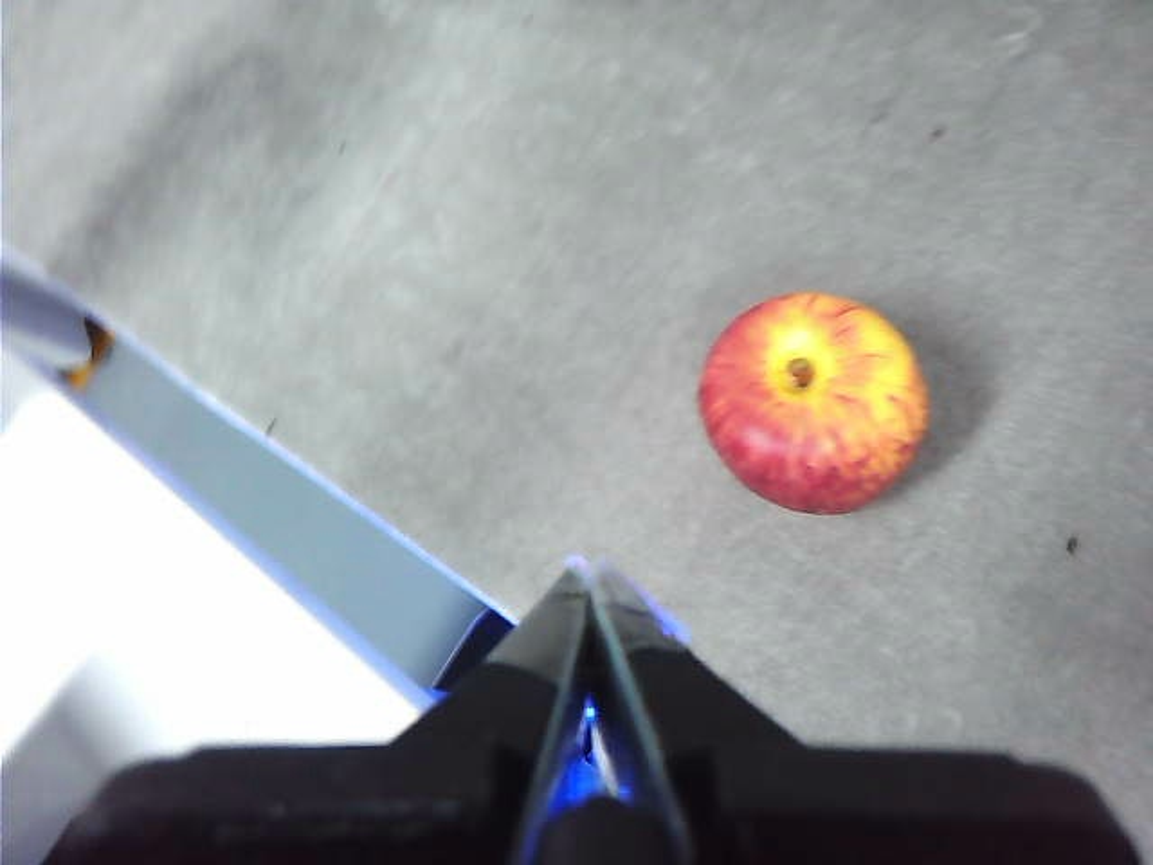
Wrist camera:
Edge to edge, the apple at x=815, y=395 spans 7.2 cm.
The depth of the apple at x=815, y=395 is 25.2 cm.
